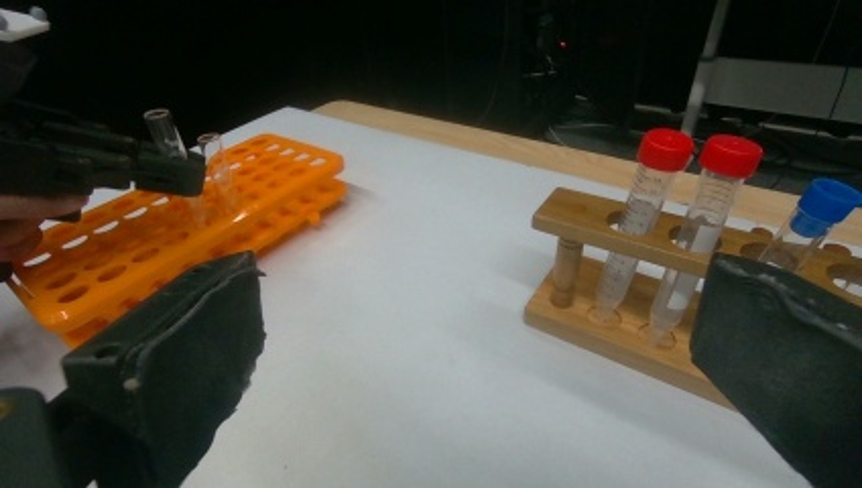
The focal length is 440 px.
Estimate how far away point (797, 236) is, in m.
0.179
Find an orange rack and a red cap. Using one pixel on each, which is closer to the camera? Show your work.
Orange rack: at (106, 259), depth ≈ 30.2 cm
Red cap: at (665, 149), depth ≈ 18.6 cm
Depths: 18.6 < 30.2
Closer to the camera: red cap
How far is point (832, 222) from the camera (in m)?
0.168
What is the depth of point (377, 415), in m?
0.243
